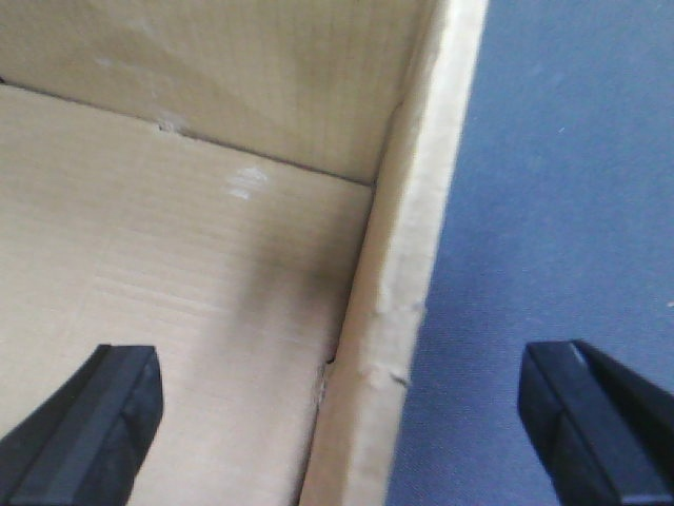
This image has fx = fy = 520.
For the spot at (x=243, y=175) versus the spot at (x=617, y=34), closer to the camera is the spot at (x=243, y=175).
The range from the camera to the spot at (x=73, y=179) is 12 in.
Of the spot at (x=566, y=122) and the spot at (x=499, y=445), the one nearer the lens is the spot at (x=499, y=445).
From where the picture was taken, the spot at (x=437, y=331) is about 12 in away.
